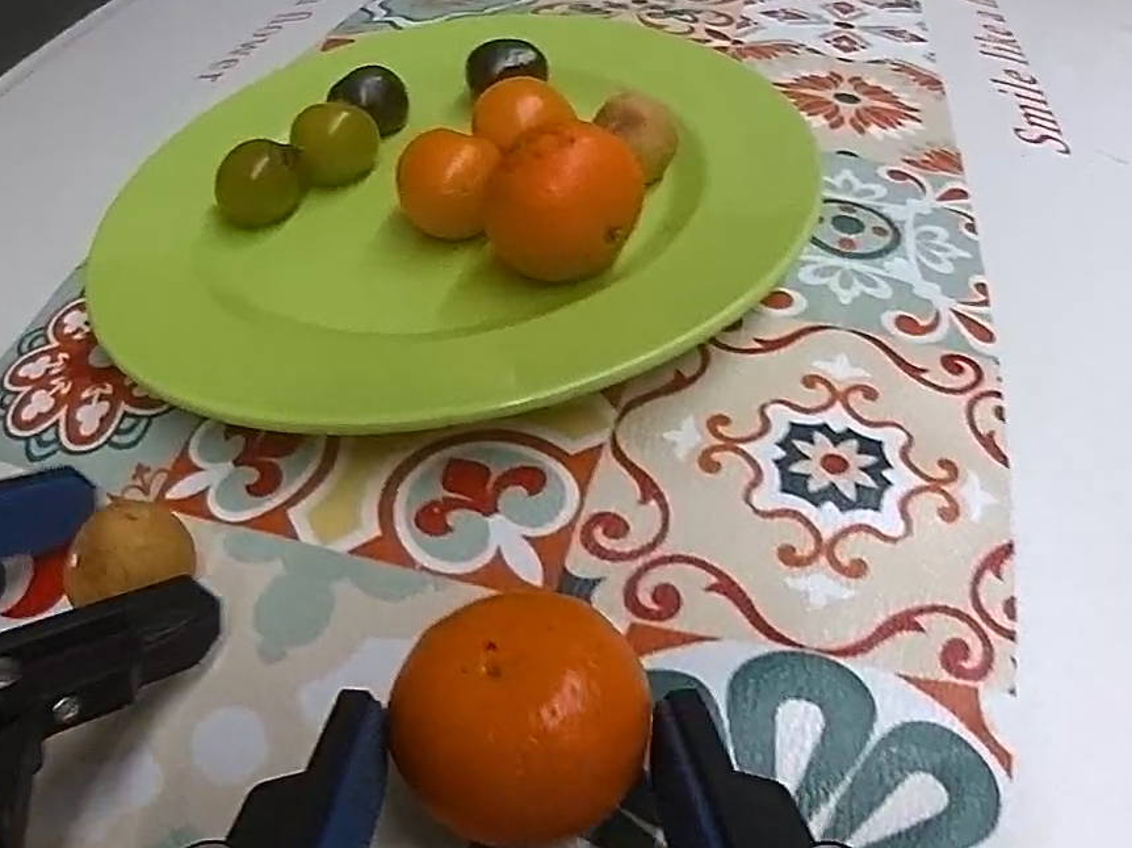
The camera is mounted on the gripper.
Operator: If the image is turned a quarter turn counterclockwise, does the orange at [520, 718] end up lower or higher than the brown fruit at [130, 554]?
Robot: higher
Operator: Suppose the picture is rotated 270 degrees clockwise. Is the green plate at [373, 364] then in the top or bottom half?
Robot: bottom
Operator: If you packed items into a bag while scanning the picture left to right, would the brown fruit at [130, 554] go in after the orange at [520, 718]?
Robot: no
